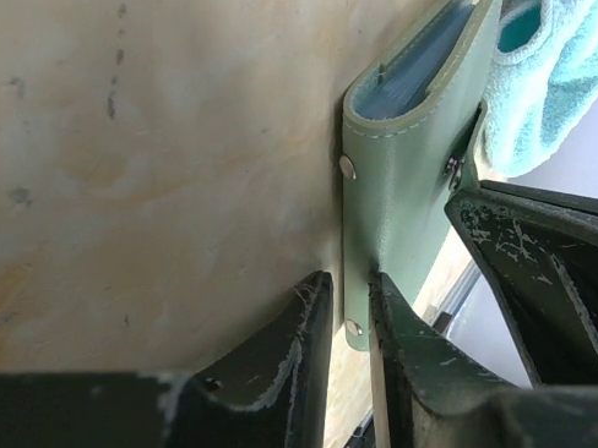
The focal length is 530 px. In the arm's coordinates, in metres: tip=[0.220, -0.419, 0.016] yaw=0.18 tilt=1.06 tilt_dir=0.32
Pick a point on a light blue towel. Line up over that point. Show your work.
Light blue towel: at (569, 18)
Going straight down, the gripper lands at: (334, 278)
Offset right in the picture ≈ 0.151 m
Offset up in the picture ≈ 0.026 m
Picture right, in the arm's axes = (cos(yaw), sin(yaw)) = (cos(0.18), sin(0.18)) = (0.984, 0.179)
Picture up, in the arm's axes = (-sin(yaw), cos(yaw)) = (-0.179, 0.984)
Move = offset right × picture right + offset up × picture up = 0.151 × (0.984, 0.179) + 0.026 × (-0.179, 0.984) = (0.144, 0.053) m
New position = tip + move = (0.220, -0.419) + (0.144, 0.053) = (0.364, -0.366) m
Length of the move = √(0.144² + 0.053²) = 0.153 m
Lined up to begin with (within 0.02 m)? 0.153 ≥ 0.02, so no
